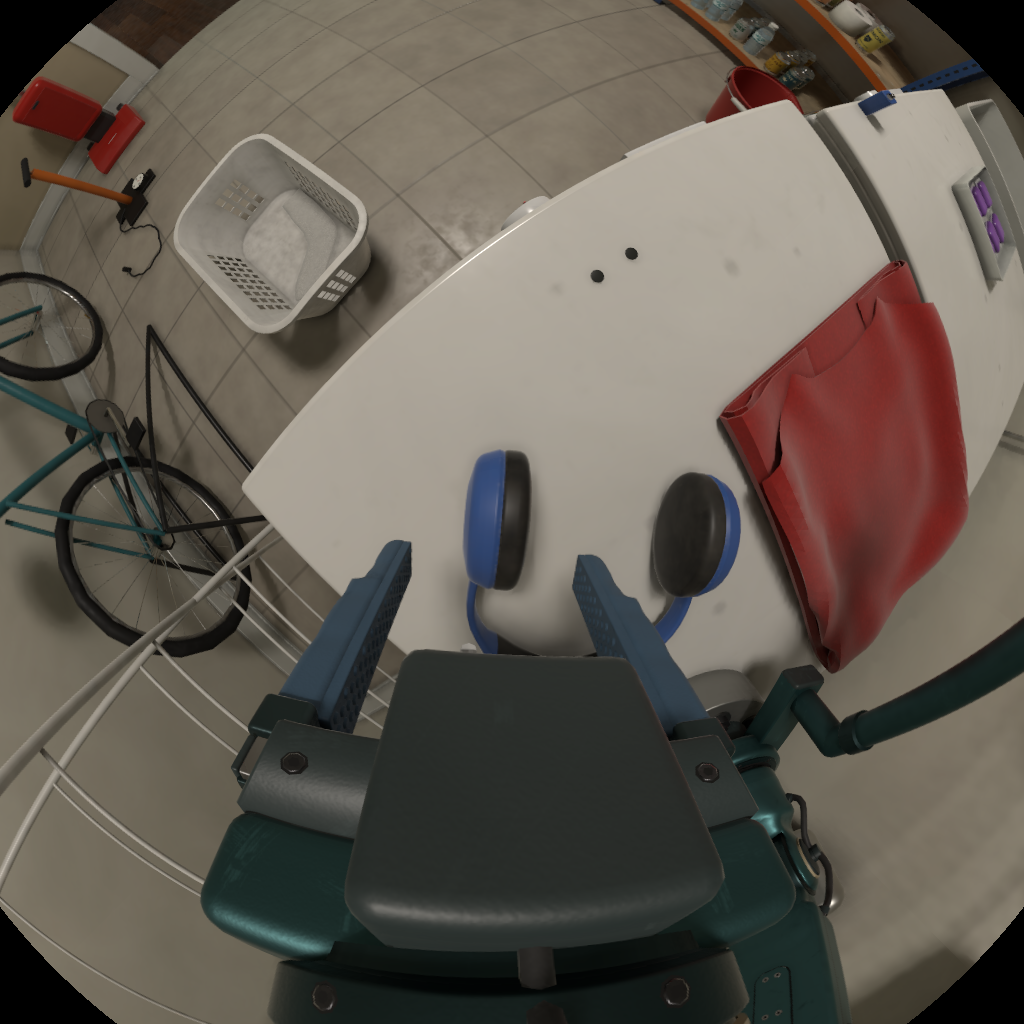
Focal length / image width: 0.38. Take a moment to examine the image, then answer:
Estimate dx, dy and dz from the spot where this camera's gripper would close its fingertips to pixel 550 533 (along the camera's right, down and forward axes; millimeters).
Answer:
(34, -8, 102)

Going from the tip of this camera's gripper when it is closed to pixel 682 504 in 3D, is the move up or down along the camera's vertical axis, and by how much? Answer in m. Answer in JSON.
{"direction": "up", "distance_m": 0.028}

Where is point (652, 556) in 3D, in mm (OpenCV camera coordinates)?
(106, 33, 279)

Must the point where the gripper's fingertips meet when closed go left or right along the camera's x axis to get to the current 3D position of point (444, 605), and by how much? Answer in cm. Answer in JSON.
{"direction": "left", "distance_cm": 4.3}

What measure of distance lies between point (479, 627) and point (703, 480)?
0.174 metres

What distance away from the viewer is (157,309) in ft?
2.776

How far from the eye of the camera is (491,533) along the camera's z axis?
0.616 feet

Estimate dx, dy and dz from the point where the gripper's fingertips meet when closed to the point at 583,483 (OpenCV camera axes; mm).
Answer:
(56, -42, 90)

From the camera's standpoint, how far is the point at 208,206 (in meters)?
0.602

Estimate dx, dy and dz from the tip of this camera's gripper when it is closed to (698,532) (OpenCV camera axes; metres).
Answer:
(0.114, -0.012, 0.037)

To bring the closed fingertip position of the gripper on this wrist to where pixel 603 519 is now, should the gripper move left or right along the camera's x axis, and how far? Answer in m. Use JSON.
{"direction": "right", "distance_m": 0.072}

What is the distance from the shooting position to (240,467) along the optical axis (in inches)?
42.20

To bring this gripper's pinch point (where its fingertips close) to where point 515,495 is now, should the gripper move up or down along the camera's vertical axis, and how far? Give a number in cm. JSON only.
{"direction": "up", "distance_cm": 3.1}

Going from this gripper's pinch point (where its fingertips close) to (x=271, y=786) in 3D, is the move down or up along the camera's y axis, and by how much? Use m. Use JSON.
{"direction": "down", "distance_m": 0.017}

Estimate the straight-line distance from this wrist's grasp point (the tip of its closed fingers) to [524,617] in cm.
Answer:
13.9

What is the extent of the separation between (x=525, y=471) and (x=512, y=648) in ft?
0.506

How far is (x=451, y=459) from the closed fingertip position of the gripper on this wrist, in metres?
0.104

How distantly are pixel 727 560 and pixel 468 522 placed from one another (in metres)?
0.148

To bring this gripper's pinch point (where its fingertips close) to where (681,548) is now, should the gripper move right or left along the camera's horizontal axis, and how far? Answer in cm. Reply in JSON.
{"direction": "right", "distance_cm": 11.1}

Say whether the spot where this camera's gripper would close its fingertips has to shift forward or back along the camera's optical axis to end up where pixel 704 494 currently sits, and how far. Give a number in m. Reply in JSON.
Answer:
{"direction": "forward", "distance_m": 0.037}
